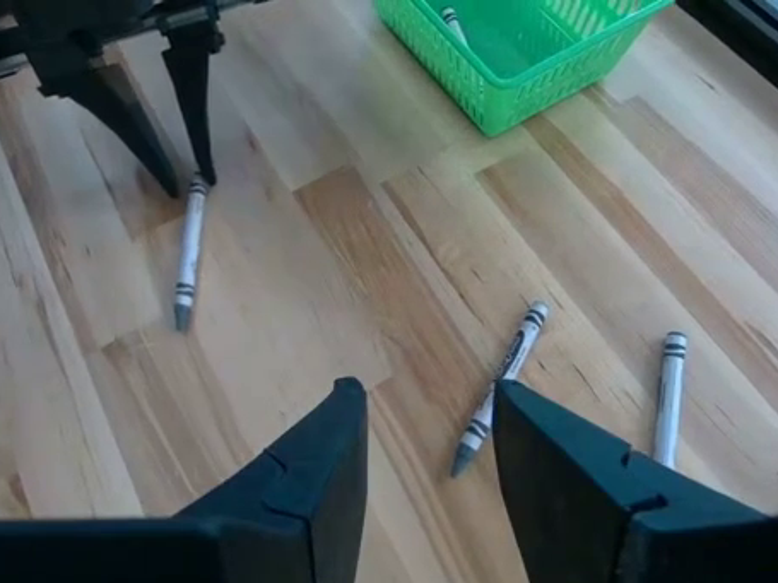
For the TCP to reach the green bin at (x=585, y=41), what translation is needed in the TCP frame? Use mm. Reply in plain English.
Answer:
In gripper coordinates, the offset from the fingertips to the green bin at (x=585, y=41) is 86 millimeters right, 82 millimeters up and 200 millimeters forward.
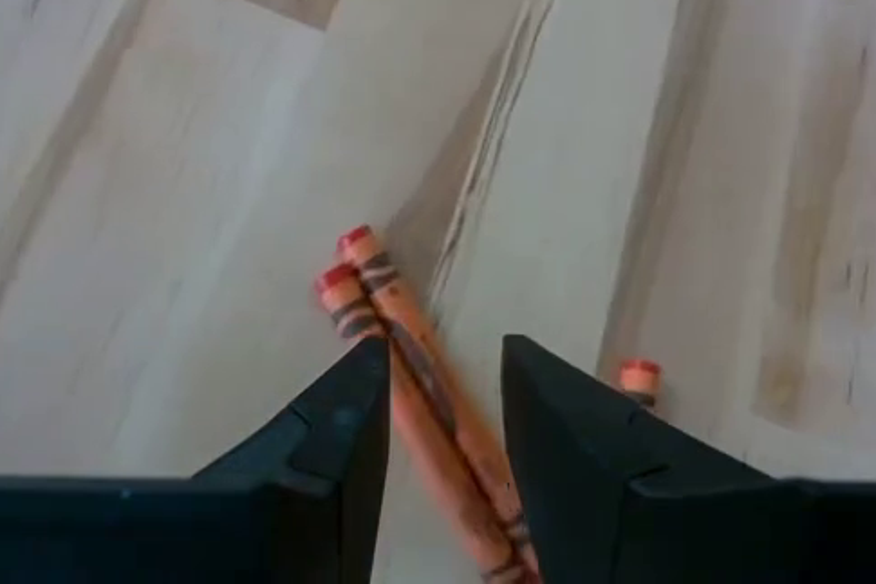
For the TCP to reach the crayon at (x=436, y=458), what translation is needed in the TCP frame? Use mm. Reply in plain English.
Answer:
In gripper coordinates, the offset from the fingertips to the crayon at (x=436, y=458) is 2 millimeters left, 24 millimeters down and 4 millimeters forward.
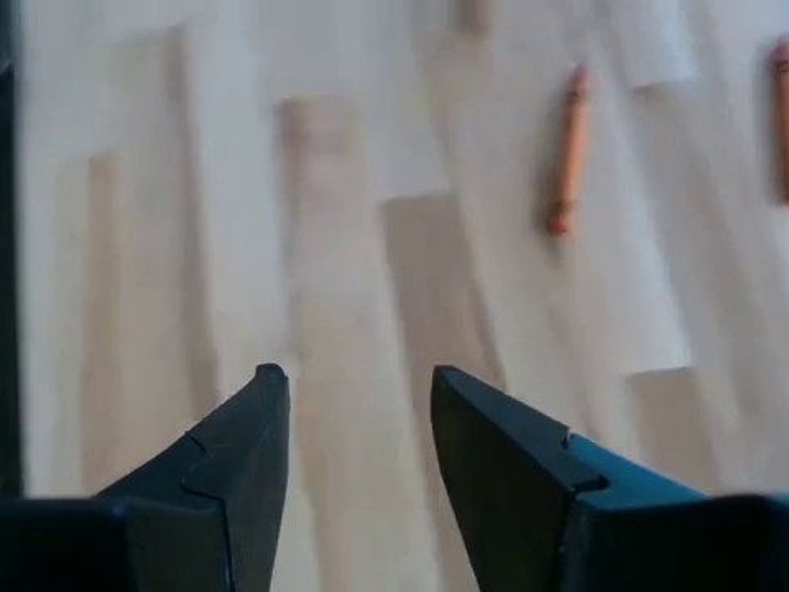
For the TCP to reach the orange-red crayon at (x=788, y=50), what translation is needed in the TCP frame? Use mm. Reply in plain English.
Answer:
In gripper coordinates, the offset from the fingertips to the orange-red crayon at (x=788, y=50) is 233 millimeters right, 79 millimeters up and 207 millimeters forward.
